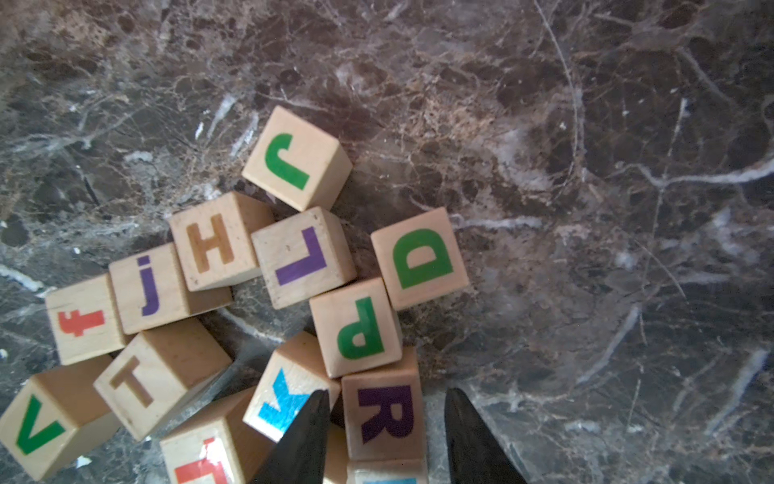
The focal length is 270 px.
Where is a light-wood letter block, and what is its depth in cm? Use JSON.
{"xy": [415, 246], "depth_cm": 10.1}
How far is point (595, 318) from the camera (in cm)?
12.4
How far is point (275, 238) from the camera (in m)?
0.105
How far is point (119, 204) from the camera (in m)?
0.143
